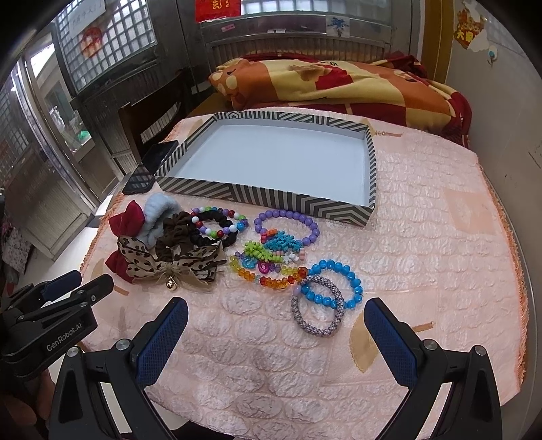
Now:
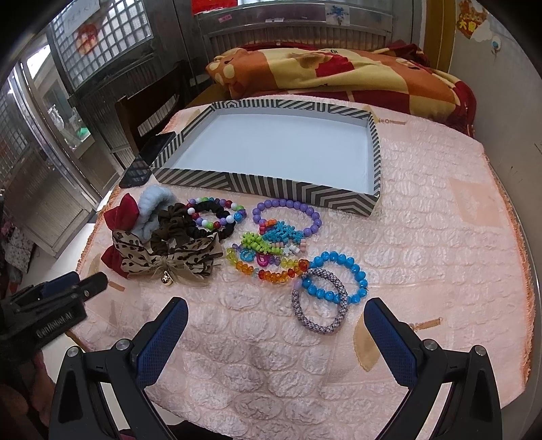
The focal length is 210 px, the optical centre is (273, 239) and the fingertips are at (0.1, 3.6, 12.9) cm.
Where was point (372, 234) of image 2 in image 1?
[368, 243]
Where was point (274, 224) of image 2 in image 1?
[274, 233]
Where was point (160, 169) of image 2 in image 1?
[164, 178]
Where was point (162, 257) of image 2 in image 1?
[167, 263]
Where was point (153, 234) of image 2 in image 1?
[158, 241]
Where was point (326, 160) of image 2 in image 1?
[324, 172]
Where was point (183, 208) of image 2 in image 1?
[187, 217]
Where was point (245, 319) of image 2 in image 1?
[246, 322]
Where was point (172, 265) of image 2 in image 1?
[177, 271]
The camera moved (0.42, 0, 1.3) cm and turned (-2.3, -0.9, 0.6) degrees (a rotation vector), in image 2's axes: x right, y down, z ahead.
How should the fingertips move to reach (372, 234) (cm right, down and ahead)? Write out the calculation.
Match in image 1: (368, 243)
Lens distortion: small
With the camera's turn undone = (368, 243) rotated by (2.3, 0.9, -0.6) degrees = (372, 234)
Shift in x = 372 - 372 = 0 px, too small to triangulate
Depth ≈ 22.0 cm
Right of the camera ≈ 11.4 cm
Down from the camera ≈ -0.7 cm
From the fingertips = (right, down, depth) - fingertips = (11.4, -0.7, 22.0) - (0.1, 3.6, 12.9) = (11.3, -4.3, 9.1) cm
If I closed now, would that point be between the fingertips? no
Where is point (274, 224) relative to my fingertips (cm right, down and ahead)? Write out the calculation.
Match in image 1: (274, 233)
Lens distortion: small
With the camera's turn undone = (274, 233) rotated by (2.3, 0.9, -0.6) degrees = (277, 225)
Shift in x = 277 - 274 = 3 px, too small to triangulate
Depth ≈ 22.3 cm
Right of the camera = (x - centre x) * depth / focal length = (274 - 273) * 22.3 / 210 = 0.1 cm
Down from the camera = (y - centre y) * depth / focal length = (224 - 239) * 22.3 / 210 = -1.6 cm
From the fingertips = (right, down, depth) - fingertips = (0.1, -1.6, 22.3) - (0.1, 3.6, 12.9) = (0.0, -5.2, 9.4) cm
If I closed now, would that point be between the fingertips? no
